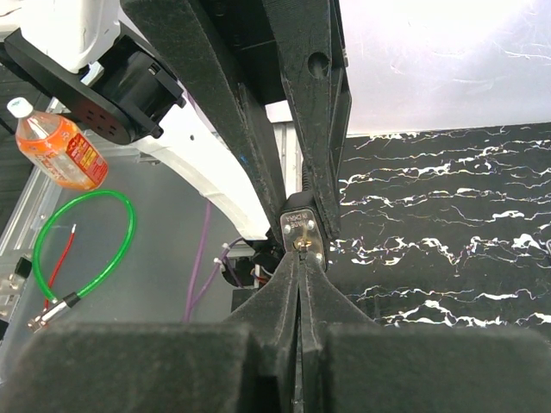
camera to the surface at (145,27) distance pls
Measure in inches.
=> 5.0 inches
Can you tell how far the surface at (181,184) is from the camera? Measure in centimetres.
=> 75.5 centimetres
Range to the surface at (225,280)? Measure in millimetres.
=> 629 millimetres
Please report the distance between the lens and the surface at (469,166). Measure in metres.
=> 0.671 metres
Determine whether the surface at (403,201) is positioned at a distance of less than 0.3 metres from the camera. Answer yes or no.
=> No
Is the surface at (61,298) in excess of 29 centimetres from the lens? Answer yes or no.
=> Yes
